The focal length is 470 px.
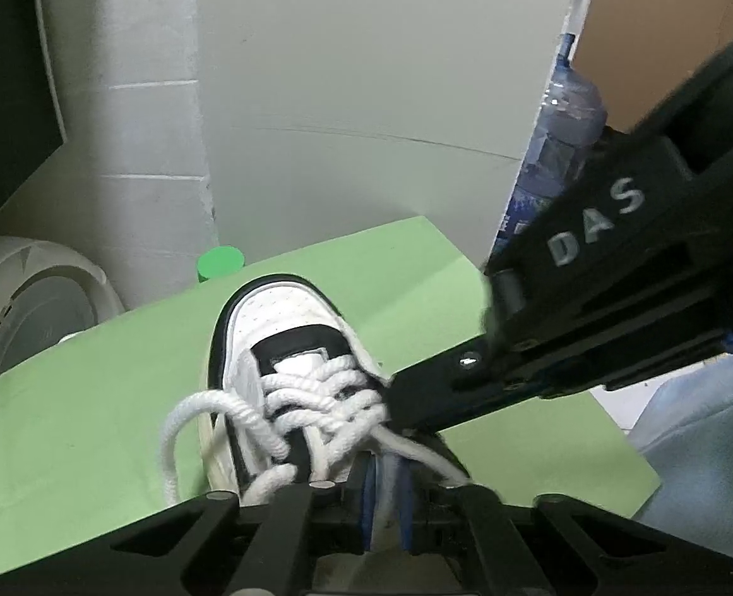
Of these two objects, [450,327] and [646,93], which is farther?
[646,93]

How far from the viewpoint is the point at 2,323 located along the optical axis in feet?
1.071

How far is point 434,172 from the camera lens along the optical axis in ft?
1.321

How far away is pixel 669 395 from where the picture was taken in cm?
35.2

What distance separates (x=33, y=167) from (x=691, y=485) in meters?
0.584

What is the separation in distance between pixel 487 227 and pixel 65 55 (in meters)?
0.443

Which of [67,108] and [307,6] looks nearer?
[307,6]

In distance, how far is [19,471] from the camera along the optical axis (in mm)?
230

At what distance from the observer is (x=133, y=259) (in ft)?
1.668

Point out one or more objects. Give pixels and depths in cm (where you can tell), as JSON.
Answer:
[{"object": "blue water bottle", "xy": [569, 120]}, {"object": "green cap", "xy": [220, 262]}, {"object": "green mat", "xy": [77, 418], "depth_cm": 26.3}, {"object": "round white appliance", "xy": [33, 304], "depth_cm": 37.1}]

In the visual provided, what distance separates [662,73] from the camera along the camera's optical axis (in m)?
1.357

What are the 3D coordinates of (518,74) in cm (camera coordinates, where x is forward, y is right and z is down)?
(32.5, 11.4, -17.8)

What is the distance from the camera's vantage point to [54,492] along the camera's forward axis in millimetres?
226

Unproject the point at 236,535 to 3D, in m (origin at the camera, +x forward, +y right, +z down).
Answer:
(0.083, -0.027, 0.047)

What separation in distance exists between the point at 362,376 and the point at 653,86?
183.7cm

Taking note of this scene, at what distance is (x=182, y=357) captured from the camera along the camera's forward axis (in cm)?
30.3

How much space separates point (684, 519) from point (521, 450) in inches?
5.47

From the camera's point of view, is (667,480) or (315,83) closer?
(667,480)
